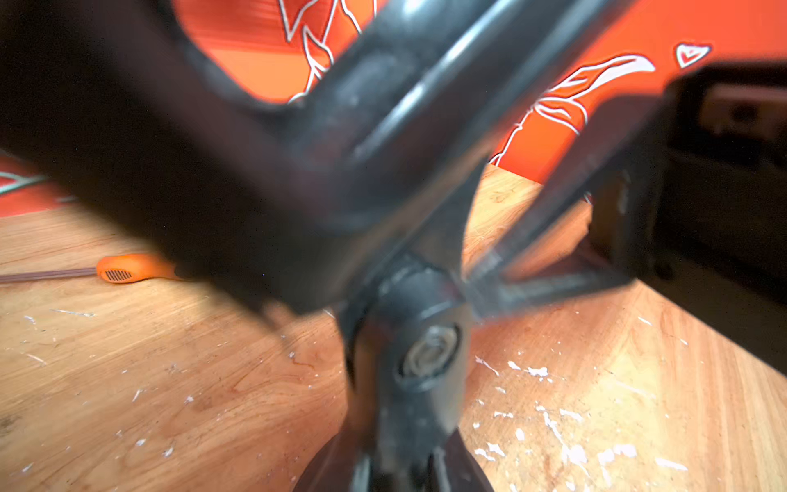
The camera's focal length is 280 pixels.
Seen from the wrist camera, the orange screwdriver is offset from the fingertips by 235 mm to the left.
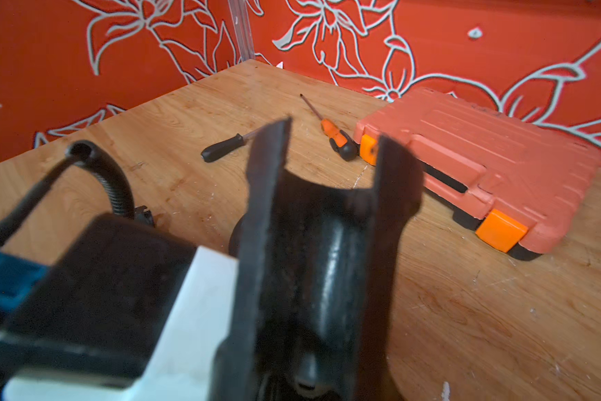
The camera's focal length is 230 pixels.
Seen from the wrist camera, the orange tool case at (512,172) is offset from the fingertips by 238 mm to the right.
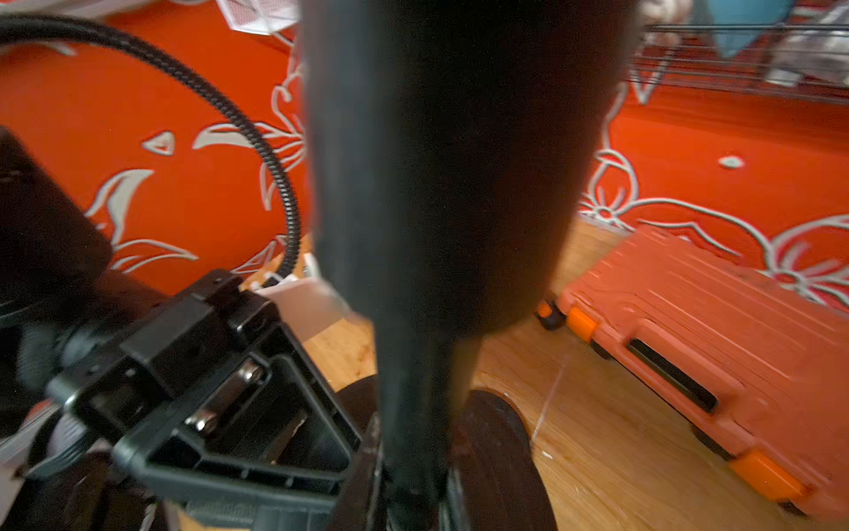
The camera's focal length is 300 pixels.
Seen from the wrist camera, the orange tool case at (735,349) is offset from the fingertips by 338 mm to the right.
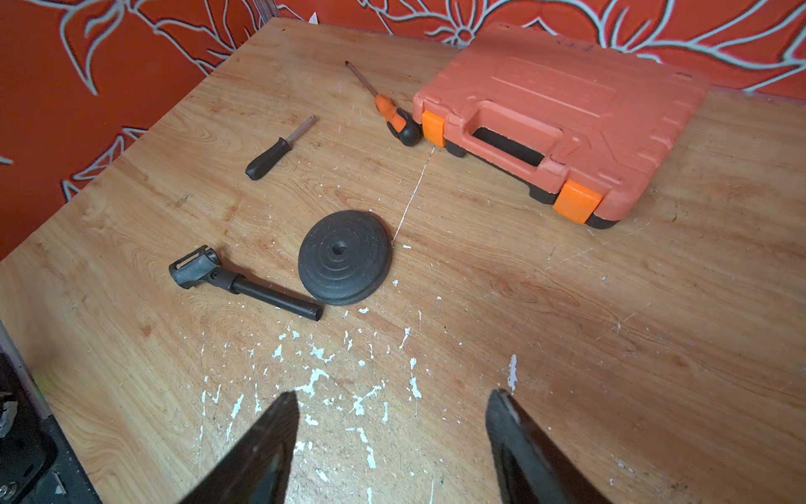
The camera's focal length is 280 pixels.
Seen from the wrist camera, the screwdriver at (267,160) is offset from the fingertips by 198 mm to the left.
